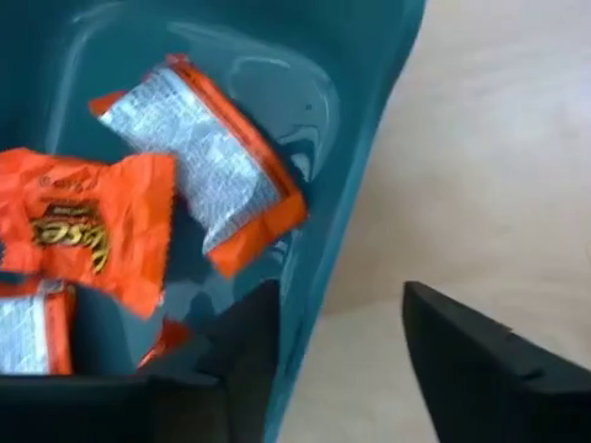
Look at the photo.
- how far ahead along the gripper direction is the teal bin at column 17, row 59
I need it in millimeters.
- 64 mm
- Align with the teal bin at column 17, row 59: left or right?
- left
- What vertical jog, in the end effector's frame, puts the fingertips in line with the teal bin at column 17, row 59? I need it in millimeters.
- up by 61 mm
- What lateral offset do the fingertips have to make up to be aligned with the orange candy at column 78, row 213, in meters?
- left by 0.086 m
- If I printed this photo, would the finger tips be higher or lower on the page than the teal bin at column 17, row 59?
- lower
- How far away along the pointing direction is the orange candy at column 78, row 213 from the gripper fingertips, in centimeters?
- 2.8 cm
